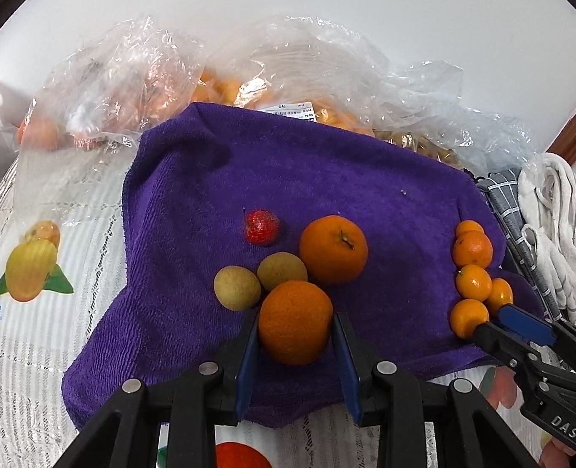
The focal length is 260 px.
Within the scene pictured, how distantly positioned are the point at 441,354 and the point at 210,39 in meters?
0.348

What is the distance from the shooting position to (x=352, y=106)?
9.85 inches

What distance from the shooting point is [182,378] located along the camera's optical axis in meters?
0.067

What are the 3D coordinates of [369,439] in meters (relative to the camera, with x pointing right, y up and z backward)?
(0.047, -0.121, -0.111)

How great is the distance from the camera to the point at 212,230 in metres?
0.162

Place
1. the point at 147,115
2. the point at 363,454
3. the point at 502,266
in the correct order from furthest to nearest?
the point at 502,266
the point at 147,115
the point at 363,454

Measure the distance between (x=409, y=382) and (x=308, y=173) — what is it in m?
0.190

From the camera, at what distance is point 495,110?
312 millimetres

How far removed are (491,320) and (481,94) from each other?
0.363 m

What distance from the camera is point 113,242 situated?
0.473 ft

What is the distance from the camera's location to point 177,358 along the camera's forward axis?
95 mm

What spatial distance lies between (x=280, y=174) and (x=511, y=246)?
33.4 cm

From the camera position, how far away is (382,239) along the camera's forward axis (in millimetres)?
201

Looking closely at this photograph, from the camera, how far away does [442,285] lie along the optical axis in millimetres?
189

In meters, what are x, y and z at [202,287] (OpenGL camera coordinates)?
(-0.047, -0.028, -0.133)

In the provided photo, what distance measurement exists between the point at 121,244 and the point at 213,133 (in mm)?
113

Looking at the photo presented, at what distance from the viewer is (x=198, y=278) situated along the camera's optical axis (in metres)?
0.134

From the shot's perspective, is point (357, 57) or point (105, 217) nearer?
point (105, 217)

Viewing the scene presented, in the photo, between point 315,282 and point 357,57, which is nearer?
point 315,282

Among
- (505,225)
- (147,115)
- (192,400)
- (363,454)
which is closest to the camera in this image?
(192,400)

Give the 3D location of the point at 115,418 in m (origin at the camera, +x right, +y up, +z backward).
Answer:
(-0.051, -0.051, -0.048)

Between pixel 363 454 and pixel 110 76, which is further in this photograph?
pixel 110 76

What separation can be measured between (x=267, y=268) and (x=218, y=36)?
26.5 cm
